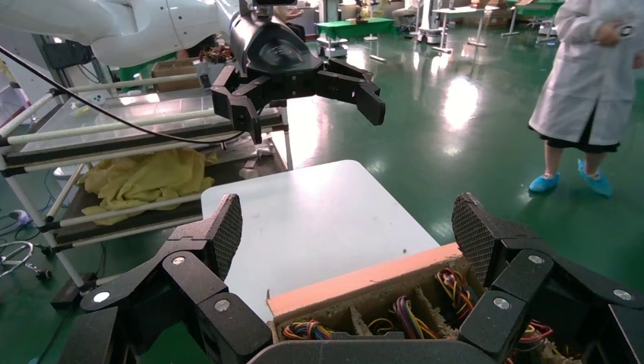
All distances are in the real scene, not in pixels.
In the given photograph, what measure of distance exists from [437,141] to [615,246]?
1339mm

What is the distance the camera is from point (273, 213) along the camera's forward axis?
0.973m

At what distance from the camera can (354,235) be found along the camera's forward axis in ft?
2.905

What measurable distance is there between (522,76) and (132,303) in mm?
4818

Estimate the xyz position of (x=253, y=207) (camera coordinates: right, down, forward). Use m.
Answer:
(-0.214, 0.066, 1.000)

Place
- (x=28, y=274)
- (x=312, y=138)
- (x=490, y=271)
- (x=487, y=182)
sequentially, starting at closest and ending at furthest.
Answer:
(x=490, y=271)
(x=28, y=274)
(x=487, y=182)
(x=312, y=138)

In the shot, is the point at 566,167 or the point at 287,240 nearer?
the point at 287,240

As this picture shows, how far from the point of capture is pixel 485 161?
240.1cm

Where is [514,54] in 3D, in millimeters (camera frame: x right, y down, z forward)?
(2821, -1953, 4872)

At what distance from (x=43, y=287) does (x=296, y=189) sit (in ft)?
4.698

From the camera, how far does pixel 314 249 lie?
845mm

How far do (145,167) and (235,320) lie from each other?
1.497 metres

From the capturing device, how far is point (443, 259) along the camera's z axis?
46.5 centimetres

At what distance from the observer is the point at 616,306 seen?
8.1 centimetres

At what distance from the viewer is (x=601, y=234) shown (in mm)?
1727

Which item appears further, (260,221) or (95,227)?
(95,227)

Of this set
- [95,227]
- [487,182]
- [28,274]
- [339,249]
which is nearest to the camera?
[339,249]

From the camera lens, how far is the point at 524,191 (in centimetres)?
206.3

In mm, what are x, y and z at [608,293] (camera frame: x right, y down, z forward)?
(74, 28, 85)

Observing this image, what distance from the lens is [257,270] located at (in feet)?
2.589

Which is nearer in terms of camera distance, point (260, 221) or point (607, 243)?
point (260, 221)

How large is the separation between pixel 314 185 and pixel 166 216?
0.697 metres

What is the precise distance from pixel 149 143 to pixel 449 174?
6.056 ft
